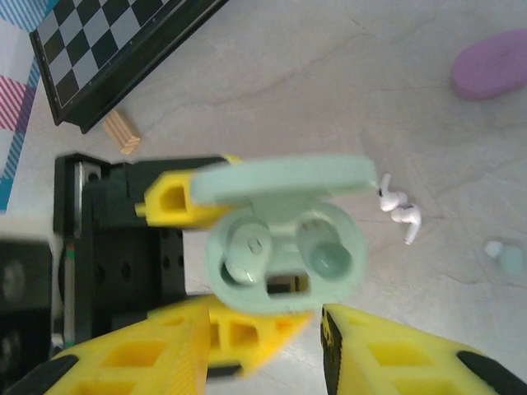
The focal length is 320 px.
**Which wording, closer to or farther from, turns 'the white earbud located at column 407, row 214 is ___ the lens than the small wooden block located at column 121, row 131' into a correct statement?**
closer to

**If a vertical line is drawn on the image halfway between the small wooden block located at column 121, row 131 and the white earbud located at column 407, row 214, is the small wooden block located at column 121, row 131 to its left or right?**
left

**In a horizontally mirrored copy of this shot, the small wooden block located at column 121, row 131 sits on which side of the white earbud located at column 407, row 214, right or left?**
right

**A shout from the camera bounces off each object. Which of the small wooden block located at column 121, row 131 or the white earbud located at column 407, row 214 sends its echo back slower?**
the small wooden block

**A scan reads the image's pixels row by row starting from the top. Which does it reach first, the white earbud located at column 407, row 214 or the small wooden block located at column 121, row 131?**
the small wooden block

